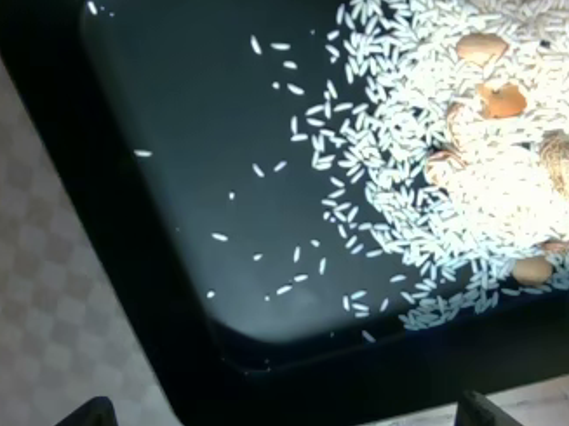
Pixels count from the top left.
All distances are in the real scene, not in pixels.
Input: How far are the spot at pixel <536, 61> and the spot at pixel <340, 360> from each other? Write numbers in words.
Output: Thirteen centimetres.
Input: How far are the spot at pixel <343, 305> and the spot at pixel <216, 308> from each other? Write numbers in words.
Output: Five centimetres.
Input: How far are the spot at pixel <399, 2> and the spot at pixel <296, 399> from each other? Write numbers in words.
Output: Fifteen centimetres.
Input: Could you figure out which of the spot at pixel <343, 305> and the spot at pixel <536, 61> is farther away?
Output: The spot at pixel <343, 305>.
Input: Checking: how far is the spot at pixel <216, 308> from my camera right now? Write numbers in words.
Output: Twenty-four centimetres.
Input: Which is nearer in depth, the spot at pixel <399, 2> or the spot at pixel <204, 331>?
Output: The spot at pixel <399, 2>.
Input: What is the depth value of the spot at pixel <340, 360>? Write numbers in words.
Output: Twenty-three centimetres.
Input: Would the spot at pixel <296, 399> be more than 30 centimetres from the camera in this shot? (Y/N)
Output: N.
